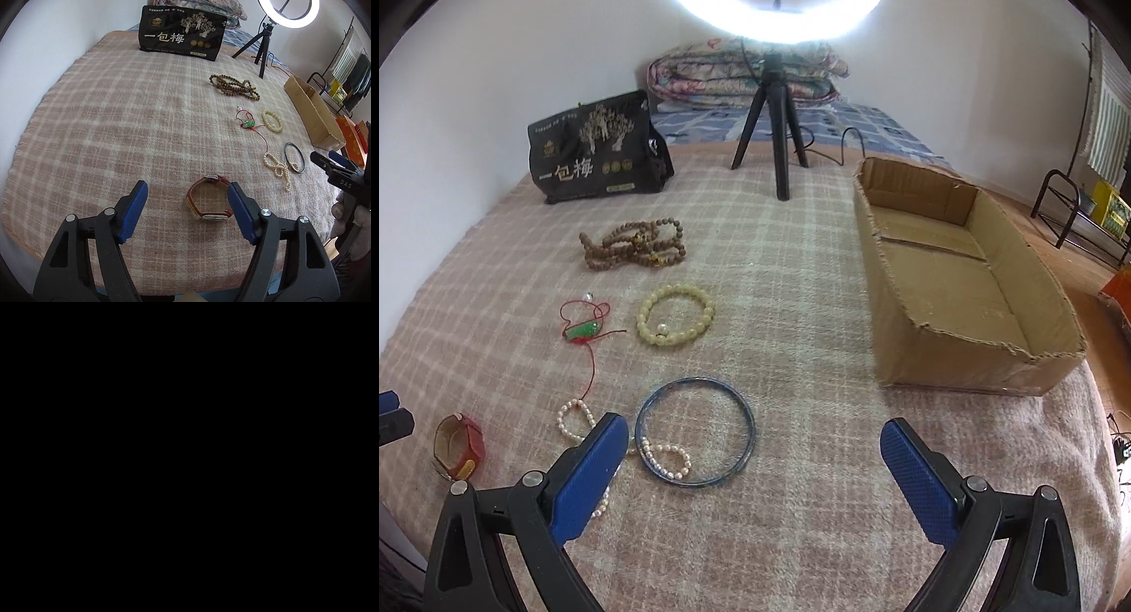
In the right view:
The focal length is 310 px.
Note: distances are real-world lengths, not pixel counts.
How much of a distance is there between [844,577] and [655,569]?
0.10 meters

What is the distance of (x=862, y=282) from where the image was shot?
0.25 metres

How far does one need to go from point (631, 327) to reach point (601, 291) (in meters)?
0.06

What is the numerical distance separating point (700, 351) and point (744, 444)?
71 millimetres

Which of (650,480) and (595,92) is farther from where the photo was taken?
(595,92)

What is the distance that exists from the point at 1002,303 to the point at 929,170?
0.571 feet

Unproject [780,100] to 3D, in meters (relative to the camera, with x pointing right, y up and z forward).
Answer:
(0.033, 0.260, 0.322)

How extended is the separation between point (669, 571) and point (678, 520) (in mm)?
30

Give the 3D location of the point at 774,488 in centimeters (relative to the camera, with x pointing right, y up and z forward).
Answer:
(1.0, -9.4, 13.8)

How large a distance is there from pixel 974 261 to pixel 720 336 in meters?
0.28

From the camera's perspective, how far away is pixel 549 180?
0.38m

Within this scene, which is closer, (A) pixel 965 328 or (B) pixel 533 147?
(A) pixel 965 328

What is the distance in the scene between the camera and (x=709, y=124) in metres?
0.73

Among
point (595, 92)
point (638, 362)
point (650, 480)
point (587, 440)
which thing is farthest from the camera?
point (595, 92)

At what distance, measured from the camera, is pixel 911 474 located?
74 mm

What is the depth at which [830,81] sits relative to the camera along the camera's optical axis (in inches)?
34.15

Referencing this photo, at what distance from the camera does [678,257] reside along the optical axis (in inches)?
10.55

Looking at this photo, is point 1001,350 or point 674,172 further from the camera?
point 674,172

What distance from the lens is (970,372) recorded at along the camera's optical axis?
0.14 meters

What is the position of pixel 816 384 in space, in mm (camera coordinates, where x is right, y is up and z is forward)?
(38, -48, 182)

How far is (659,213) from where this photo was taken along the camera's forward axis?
339 mm

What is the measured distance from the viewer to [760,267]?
0.26 metres

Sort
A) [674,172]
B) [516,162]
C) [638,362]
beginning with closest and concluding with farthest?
[638,362] < [674,172] < [516,162]
